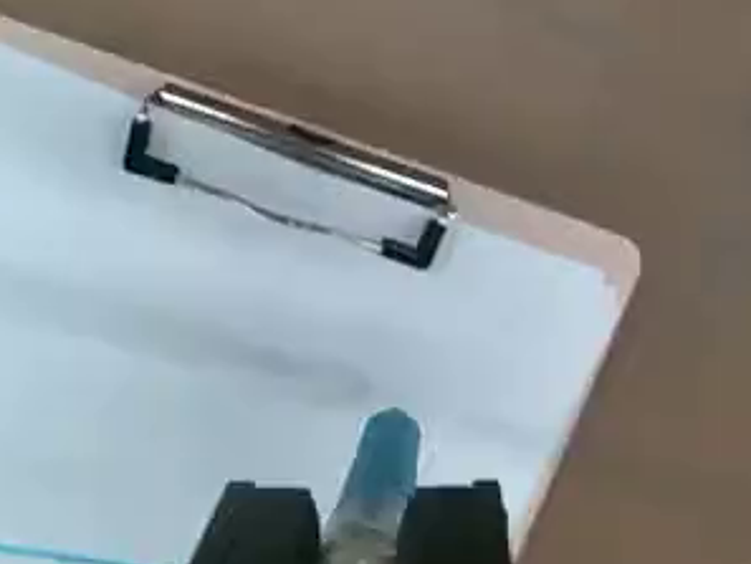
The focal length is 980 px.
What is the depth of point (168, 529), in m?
0.311
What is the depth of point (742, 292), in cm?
31.7
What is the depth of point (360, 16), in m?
0.287
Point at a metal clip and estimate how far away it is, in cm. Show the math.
Position in the image: (289, 170)
Edge pixels: (131, 118), (451, 229)
Apparent size = √((451 − 131)² + (229 − 118)²) = 339 px
Real size ≈ 9.8 cm
Distance from the camera = focal length × real size / apparent size = 980 × 9.8 / 339 = 28.3 cm
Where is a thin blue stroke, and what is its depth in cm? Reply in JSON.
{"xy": [51, 555], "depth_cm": 30.9}
